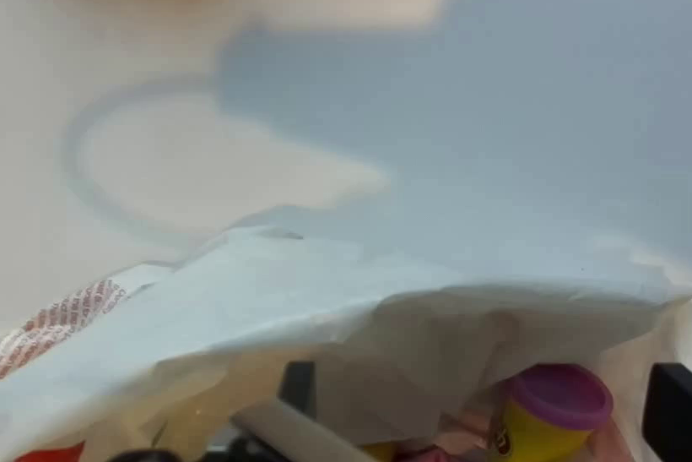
The vector from the purple lid at (x=556, y=389) to the white plastic bag at (x=418, y=330) has a length of 3 in.
The camera is separated from the purple lid by 11 in.
